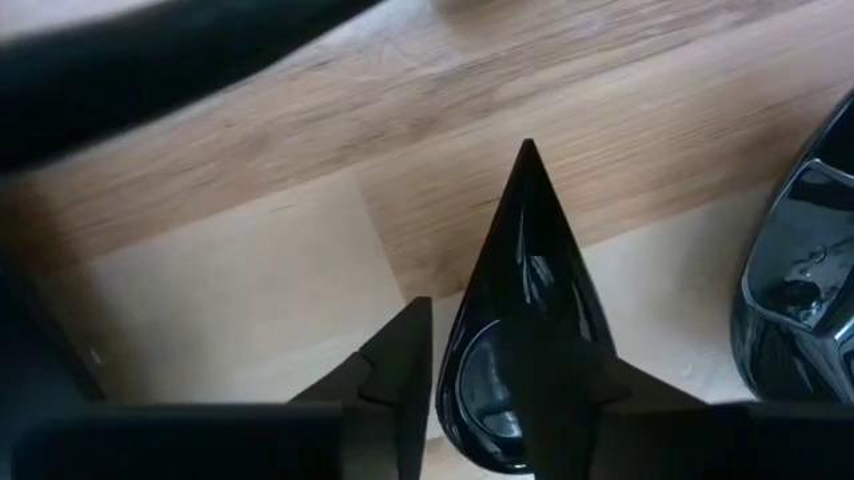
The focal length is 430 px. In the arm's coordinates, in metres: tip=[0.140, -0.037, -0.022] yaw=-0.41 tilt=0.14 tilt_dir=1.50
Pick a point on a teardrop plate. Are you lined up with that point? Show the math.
Teardrop plate: pixel (526, 300)
Going straight down, the gripper lands at: (469, 319)
Gap right in the picture ≈ 0.014 m
Gap up in the picture ≈ 0.006 m
Picture right, in the arm's axes = (cos(yaw), sin(yaw)) = (cos(-0.41), sin(-0.41)) = (0.917, -0.399)
Picture up, in the arm's axes = (-sin(yaw), cos(yaw)) = (0.399, 0.917)
Move = gap right × picture right + gap up × picture up = 0.014 × (0.917, -0.399) + 0.006 × (0.399, 0.917) = (0.015, 0.000) m
Goal = tip + move = (0.140, -0.037) + (0.015, 0.000) = (0.155, -0.037) m
Length of the move = √(0.015² + 0.000²) = 0.015 m
Lined up (within 0.02 m)? 0.015 < 0.02, so yes
